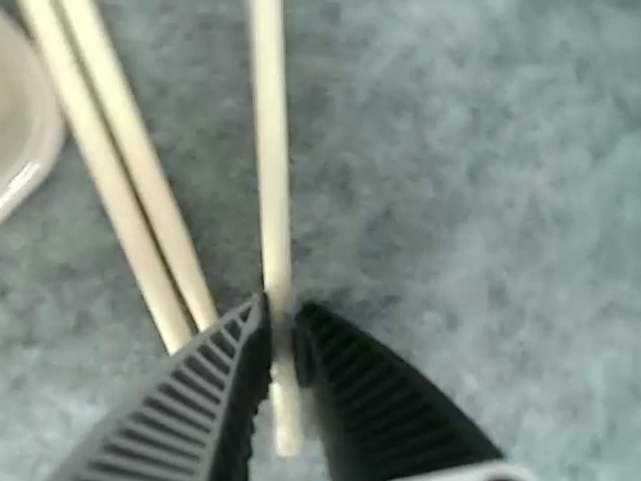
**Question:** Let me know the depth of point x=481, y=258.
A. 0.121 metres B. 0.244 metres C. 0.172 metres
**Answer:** A

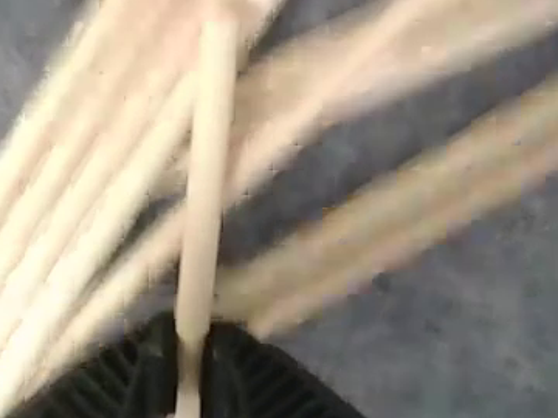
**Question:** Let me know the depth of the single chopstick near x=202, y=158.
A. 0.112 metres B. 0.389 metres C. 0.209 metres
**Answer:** A

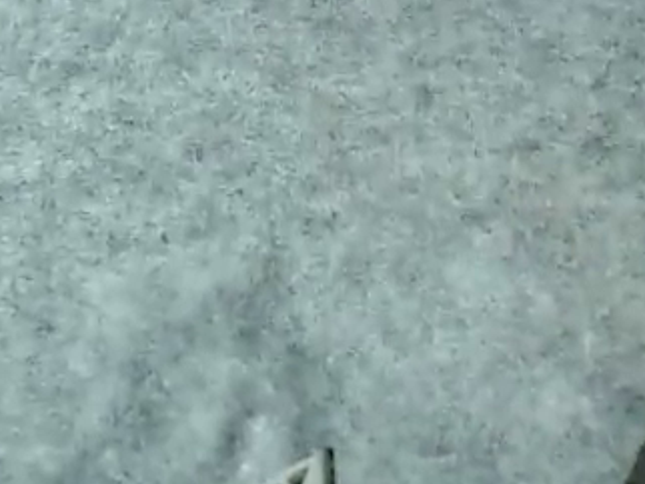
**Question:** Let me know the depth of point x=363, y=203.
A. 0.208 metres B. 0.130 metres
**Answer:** A

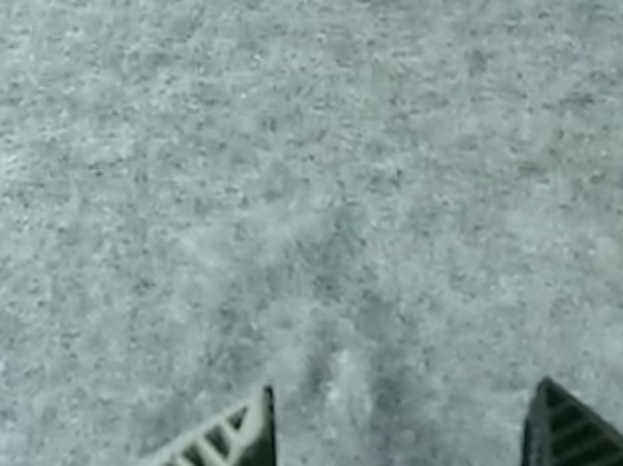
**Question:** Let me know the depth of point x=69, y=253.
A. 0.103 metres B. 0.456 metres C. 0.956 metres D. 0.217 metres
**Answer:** D

